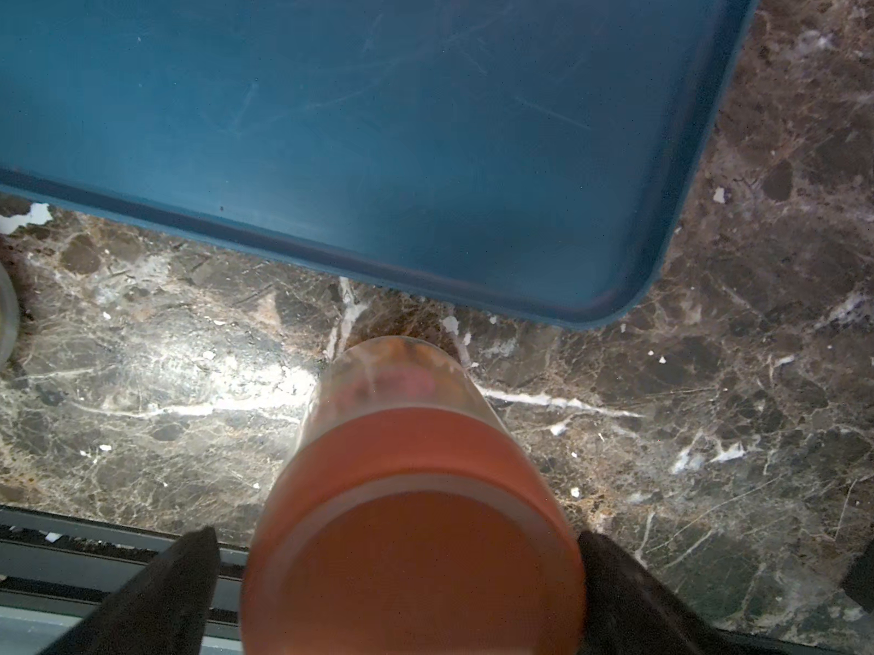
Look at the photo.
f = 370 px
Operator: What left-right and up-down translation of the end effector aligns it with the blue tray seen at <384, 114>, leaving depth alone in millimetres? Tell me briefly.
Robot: You'd go 5 millimeters to the left and 97 millimeters up.
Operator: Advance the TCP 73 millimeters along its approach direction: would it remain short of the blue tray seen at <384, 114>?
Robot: yes
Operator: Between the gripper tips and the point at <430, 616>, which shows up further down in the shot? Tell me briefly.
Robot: In the shot, the point at <430, 616> appears further down.
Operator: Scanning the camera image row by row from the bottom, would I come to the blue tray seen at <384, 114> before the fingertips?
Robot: No.
